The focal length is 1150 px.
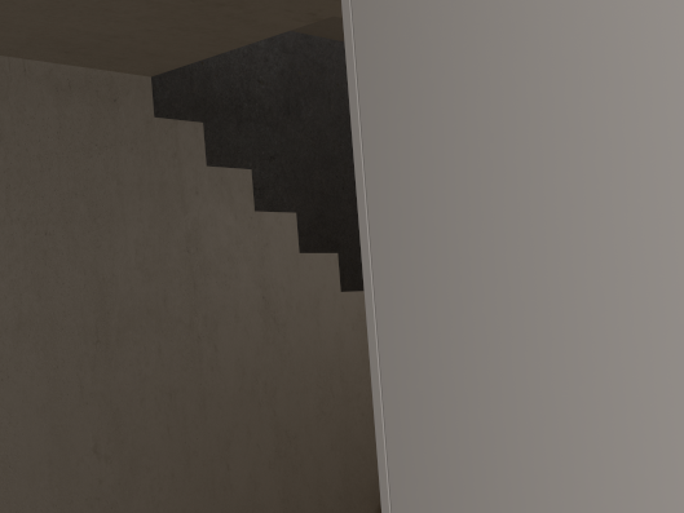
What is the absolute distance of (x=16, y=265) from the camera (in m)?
4.09

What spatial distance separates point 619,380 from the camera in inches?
60.2

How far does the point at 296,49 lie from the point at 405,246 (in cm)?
478

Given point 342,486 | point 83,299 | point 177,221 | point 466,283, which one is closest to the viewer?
point 466,283

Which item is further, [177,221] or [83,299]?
[177,221]

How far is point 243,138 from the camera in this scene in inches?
238

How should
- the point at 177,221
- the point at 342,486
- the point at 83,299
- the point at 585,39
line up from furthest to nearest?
the point at 342,486
the point at 177,221
the point at 83,299
the point at 585,39

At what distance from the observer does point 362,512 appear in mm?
5250

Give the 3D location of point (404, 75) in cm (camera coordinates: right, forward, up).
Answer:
(10, 179, 28)

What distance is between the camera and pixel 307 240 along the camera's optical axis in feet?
20.7

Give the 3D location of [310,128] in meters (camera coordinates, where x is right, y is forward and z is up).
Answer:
(-0.17, 6.43, 0.71)

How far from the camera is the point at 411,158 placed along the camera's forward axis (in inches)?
70.0

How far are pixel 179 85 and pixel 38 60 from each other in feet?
5.13

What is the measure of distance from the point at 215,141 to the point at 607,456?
15.0ft

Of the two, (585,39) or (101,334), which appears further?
(101,334)

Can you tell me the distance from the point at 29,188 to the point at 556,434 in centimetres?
298

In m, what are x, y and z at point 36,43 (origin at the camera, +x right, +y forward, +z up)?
(-1.04, 4.02, 0.73)

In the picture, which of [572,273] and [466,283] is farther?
[466,283]

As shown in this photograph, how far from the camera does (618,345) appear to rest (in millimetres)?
1532

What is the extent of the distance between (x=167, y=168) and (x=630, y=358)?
3.33 m

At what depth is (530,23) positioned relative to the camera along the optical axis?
163 cm

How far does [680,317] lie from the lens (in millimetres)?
1470

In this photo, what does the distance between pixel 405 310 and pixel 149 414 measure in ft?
9.28
